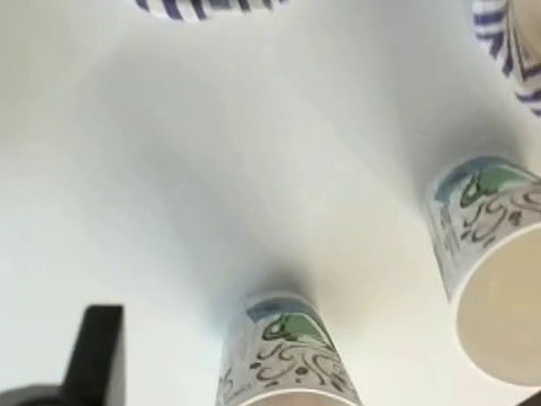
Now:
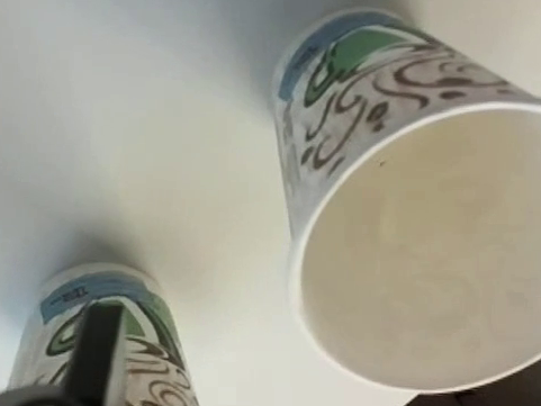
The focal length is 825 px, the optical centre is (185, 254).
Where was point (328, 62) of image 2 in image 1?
[476, 183]
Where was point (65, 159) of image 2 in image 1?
[283, 219]
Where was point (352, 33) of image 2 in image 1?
[490, 168]
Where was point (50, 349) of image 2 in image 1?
[264, 338]
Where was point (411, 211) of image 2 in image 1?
[510, 284]
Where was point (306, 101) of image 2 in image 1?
[461, 204]
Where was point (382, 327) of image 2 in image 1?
[493, 346]
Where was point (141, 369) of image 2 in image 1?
[328, 356]
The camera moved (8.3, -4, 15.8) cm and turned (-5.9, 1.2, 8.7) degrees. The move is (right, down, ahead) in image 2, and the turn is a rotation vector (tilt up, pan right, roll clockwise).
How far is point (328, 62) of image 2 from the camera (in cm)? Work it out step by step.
Same point in image 1: (476, 183)
Lens distortion: small
Corrected for the turn = (476, 183) rotated by (5.9, -1.2, -8.7) degrees = (441, 55)
Shift in x = 441 - 328 = 113 px
Pixels from centre = 441 - 185 = 256 px
Depth = (focal length * move right - pixels from centre * move ahead) / shift = (825 * 8.3 - 256 * 15.8) / 113 = (6847.5 - 4044.8) / 113 = 2802.7 / 113 = 24.8 cm
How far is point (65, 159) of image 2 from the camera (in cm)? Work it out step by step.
Same point in image 1: (283, 219)
Lens distortion: small
Corrected for the turn = (283, 219) rotated by (5.9, -1.2, -8.7) degrees = (254, 120)
Shift in x = 254 - 65 = 189 px
Pixels from centre = 254 - 185 = 69 px
Depth = (focal length * move right - pixels from centre * move ahead) / shift = (825 * 8.3 - 69 * 15.8) / 189 = (6847.5 - 1090.2) / 189 = 5757.3 / 189 = 30.5 cm
